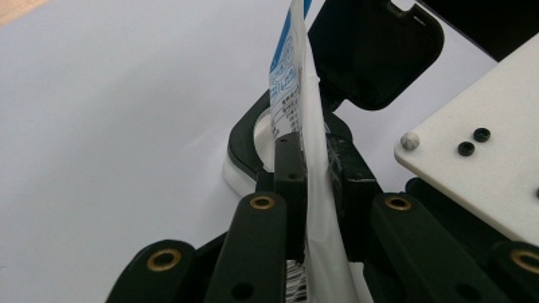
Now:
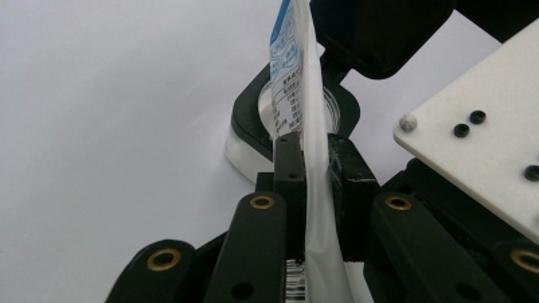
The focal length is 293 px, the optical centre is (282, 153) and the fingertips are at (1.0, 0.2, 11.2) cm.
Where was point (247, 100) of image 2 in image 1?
[243, 129]
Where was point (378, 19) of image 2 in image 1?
[371, 55]
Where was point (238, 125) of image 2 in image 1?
[233, 154]
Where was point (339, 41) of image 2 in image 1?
[334, 71]
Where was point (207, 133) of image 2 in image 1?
[206, 154]
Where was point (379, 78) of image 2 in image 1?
[372, 110]
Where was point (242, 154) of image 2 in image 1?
[238, 178]
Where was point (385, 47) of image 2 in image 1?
[378, 80]
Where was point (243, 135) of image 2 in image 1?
[238, 163]
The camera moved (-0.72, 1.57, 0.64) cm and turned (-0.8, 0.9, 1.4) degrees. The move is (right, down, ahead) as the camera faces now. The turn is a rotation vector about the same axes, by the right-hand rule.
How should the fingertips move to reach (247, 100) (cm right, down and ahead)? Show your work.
Match in image 1: (243, 129)
Lens distortion: small
Without the rotation = (243, 129) rotated by (0.8, -0.9, -1.4) degrees = (238, 126)
Parallax in y = 126 - 100 = 26 px
Pixels from centre = 126 - 153 = -27 px
Depth = (focal length * move down - pixels from centre * move ahead) / parallax = (293 * 1.57 - (-27) * 0.64) / 26 = (460.01 - (-17.28)) / 26 = 477.29 / 26 = 18.4 cm
Right of the camera = (x - centre x) * depth / focal length = (247 - 282) * 18.4 / 293 = -2.2 cm
Down from the camera = (y - centre y) * depth / focal length = (100 - 153) * 18.4 / 293 = -3.3 cm
Offset = (right, down, depth) - fingertips = (-2.2, -3.3, 18.4) - (1.0, 0.2, 11.2) = (-3.2, -3.5, 7.2) cm
If I closed now, would that point be between the fingertips? no
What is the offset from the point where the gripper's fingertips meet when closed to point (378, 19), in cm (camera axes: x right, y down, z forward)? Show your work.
Match in image 1: (371, 55)
Lens distortion: small
Without the rotation = (371, 55) rotated by (0.8, -0.9, -1.4) degrees = (364, 49)
Parallax in y = 49 - 19 = 30 px
Pixels from centre = 49 - 153 = -104 px
Depth = (focal length * move down - pixels from centre * move ahead) / parallax = (293 * 1.57 - (-104) * 0.64) / 30 = (460.01 - (-66.56)) / 30 = 526.57 / 30 = 17.6 cm
Right of the camera = (x - centre x) * depth / focal length = (378 - 282) * 17.6 / 293 = 5.8 cm
Down from the camera = (y - centre y) * depth / focal length = (19 - 153) * 17.6 / 293 = -8.0 cm
Offset = (right, down, depth) - fingertips = (5.8, -8.0, 17.6) - (1.0, 0.2, 11.2) = (4.8, -8.2, 6.4) cm
If I closed now, would that point be between the fingertips? no
